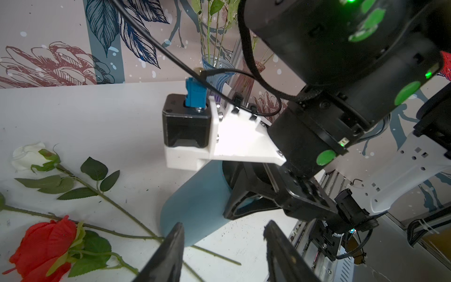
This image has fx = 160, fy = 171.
Which image half, right or left, should the arm drop a lid in so it is on the other side from the green stem at pixel 122,262?
Right.

Which border of the image, right or left, is farther from the green stem at pixel 122,262?
Right.

